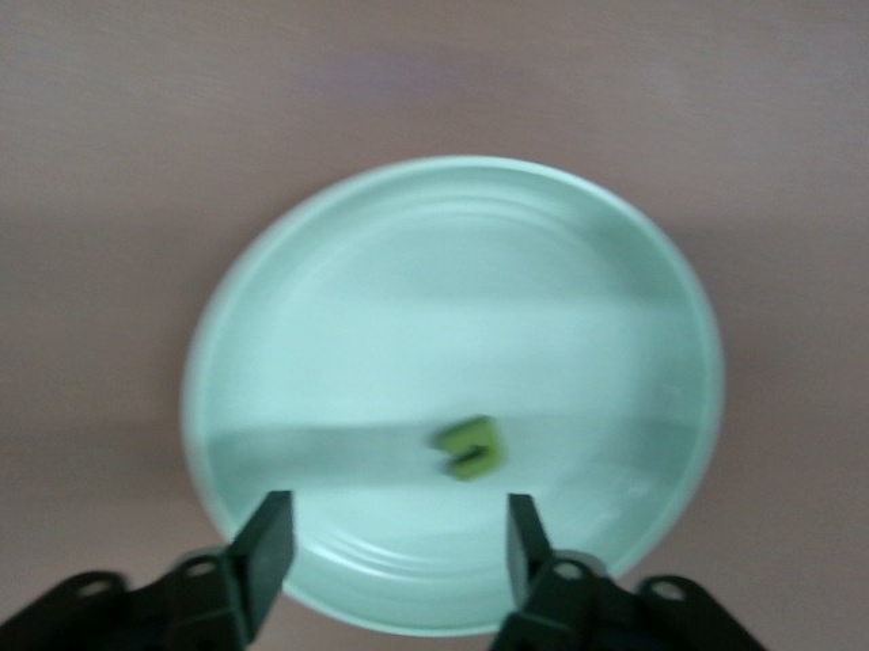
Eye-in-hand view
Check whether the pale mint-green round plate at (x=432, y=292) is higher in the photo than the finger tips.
yes
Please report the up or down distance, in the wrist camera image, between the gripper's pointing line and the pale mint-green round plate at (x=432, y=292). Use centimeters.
6.8 cm up
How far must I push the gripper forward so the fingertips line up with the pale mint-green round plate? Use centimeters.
4.5 cm
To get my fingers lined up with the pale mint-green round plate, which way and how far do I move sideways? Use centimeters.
0.9 cm right
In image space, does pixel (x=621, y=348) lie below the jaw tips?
no
